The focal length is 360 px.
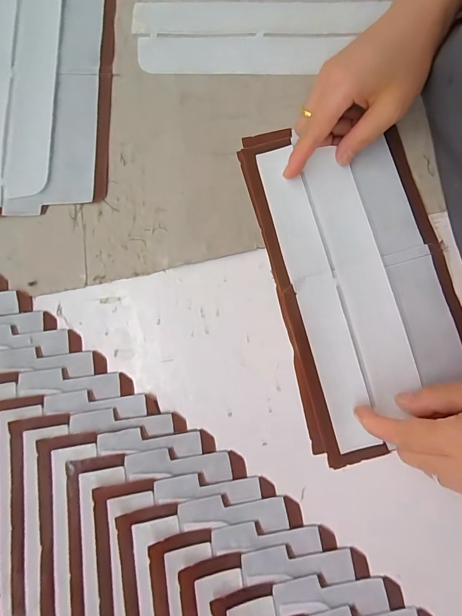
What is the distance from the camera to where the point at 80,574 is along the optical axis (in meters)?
0.29

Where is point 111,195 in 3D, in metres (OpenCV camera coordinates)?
(-0.098, -0.098, 0.296)

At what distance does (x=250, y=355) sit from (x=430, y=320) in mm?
137

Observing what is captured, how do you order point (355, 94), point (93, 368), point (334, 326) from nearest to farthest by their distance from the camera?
point (355, 94) < point (334, 326) < point (93, 368)

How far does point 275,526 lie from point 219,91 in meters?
0.33

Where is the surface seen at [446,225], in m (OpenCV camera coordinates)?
(0.168, -0.067, 0.264)

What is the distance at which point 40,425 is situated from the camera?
0.30m

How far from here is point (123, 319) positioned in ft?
0.98

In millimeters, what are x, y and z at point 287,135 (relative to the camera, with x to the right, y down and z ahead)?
(47, -145, 276)

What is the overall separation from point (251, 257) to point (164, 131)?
13.2cm

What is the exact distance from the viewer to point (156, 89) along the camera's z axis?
28.9cm

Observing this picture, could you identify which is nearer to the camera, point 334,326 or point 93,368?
point 334,326

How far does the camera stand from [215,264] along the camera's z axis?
288 millimetres

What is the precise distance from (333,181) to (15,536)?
33.7 centimetres

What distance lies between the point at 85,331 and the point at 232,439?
13.8 cm

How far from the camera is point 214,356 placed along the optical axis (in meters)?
0.29

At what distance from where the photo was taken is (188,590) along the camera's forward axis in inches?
11.17

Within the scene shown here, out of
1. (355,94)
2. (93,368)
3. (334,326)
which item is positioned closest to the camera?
(355,94)

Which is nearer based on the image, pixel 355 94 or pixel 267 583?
pixel 355 94

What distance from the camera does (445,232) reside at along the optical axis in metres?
0.27

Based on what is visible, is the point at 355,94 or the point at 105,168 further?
the point at 105,168

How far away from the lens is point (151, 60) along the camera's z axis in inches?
11.34

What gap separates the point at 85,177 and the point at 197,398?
0.656ft
